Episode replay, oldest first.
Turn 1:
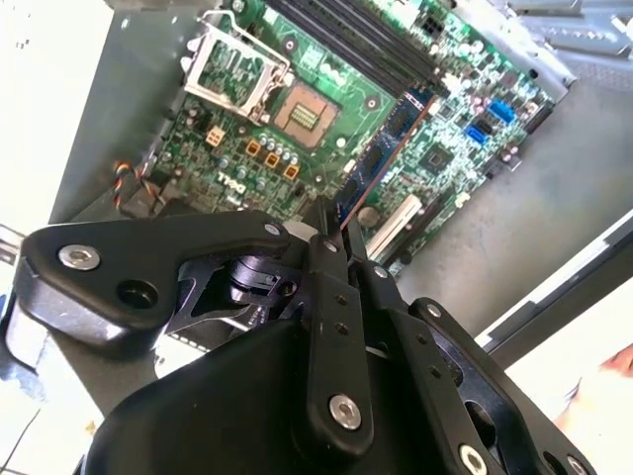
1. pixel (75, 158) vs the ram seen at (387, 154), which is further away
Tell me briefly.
Probably pixel (75, 158).
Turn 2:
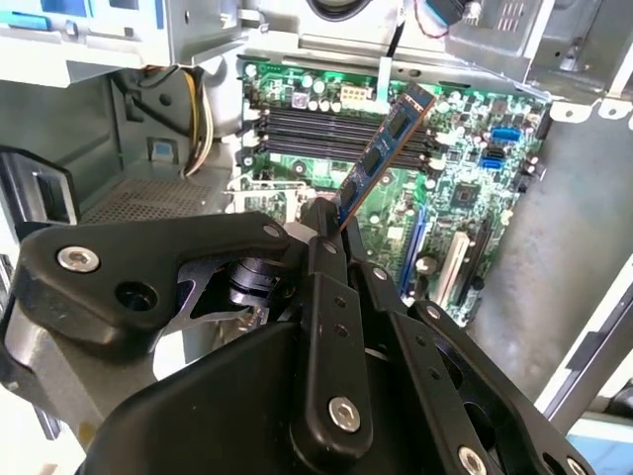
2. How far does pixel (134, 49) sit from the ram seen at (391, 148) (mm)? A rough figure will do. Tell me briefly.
112 mm
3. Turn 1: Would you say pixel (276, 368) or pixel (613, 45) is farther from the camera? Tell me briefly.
My answer is pixel (613, 45).
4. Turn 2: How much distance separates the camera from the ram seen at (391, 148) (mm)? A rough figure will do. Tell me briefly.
Somewhere near 134 mm.
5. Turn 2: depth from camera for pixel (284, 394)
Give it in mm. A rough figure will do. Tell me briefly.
About 69 mm.
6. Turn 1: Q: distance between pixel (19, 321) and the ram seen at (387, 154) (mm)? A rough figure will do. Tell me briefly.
Just about 114 mm.
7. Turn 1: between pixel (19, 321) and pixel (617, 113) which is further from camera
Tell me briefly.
Pixel (617, 113) is the more distant one.
